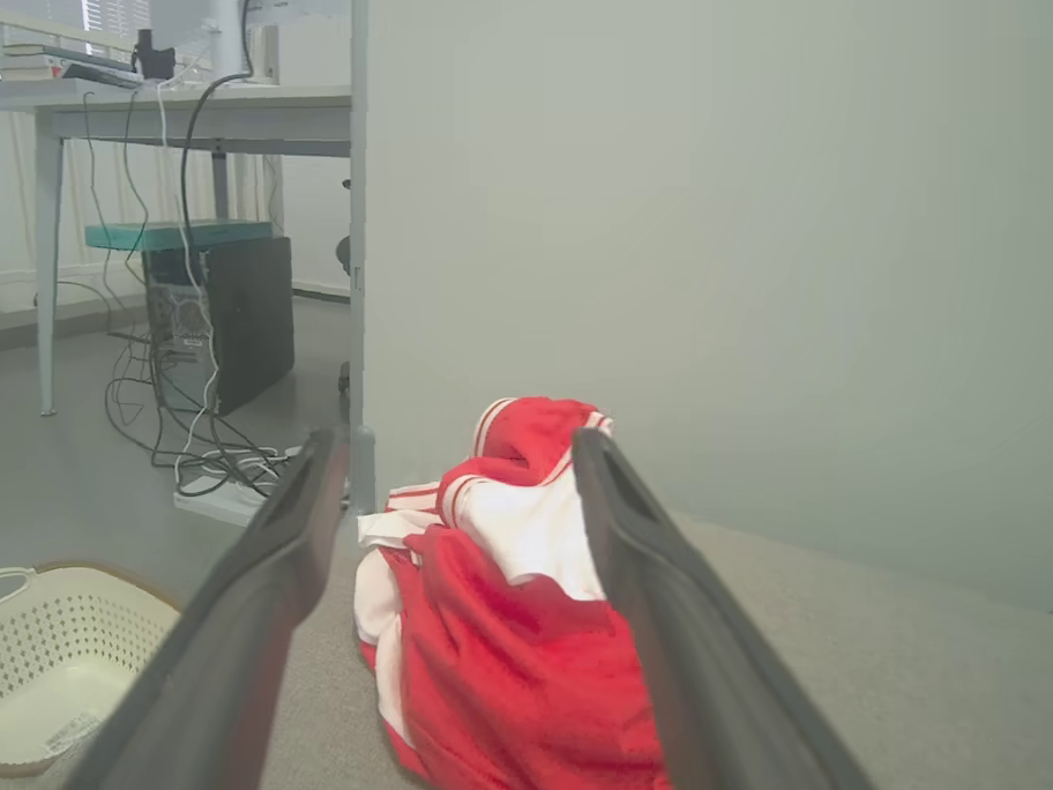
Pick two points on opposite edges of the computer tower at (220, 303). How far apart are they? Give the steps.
Physical size ~ 44.1 cm
Edges: (216, 245), (229, 411)
Size in the image = sqrt((229 - 216)**2 + (411 - 245)**2) = 167 px
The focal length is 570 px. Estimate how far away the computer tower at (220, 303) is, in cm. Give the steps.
Distance from the camera = focal length * physical size / size in the image = 570 * 44.1 / 167 = 150.5 cm
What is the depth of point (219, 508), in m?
1.054
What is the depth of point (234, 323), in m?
1.494
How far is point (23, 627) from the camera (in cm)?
63.0
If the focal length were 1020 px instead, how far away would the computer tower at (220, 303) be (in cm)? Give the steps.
Distance from the camera = focal length * physical size / size in the image = 1020 * 44.1 / 167 = 269.4 cm
